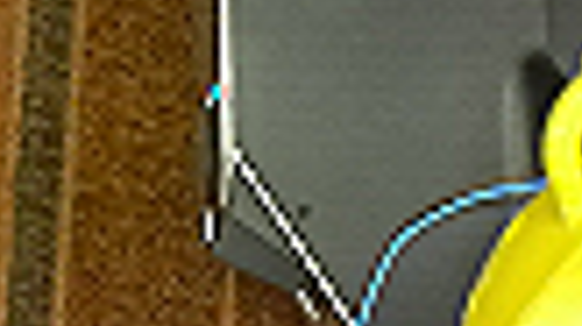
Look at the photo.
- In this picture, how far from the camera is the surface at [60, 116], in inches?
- 27.8 inches.
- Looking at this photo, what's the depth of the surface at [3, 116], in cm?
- 70.3 centimetres.
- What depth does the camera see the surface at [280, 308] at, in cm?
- 74.0 centimetres.
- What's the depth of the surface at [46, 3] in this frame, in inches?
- 27.5 inches.
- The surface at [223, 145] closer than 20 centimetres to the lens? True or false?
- False.
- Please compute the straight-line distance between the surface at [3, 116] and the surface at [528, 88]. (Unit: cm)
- 53.6 centimetres.
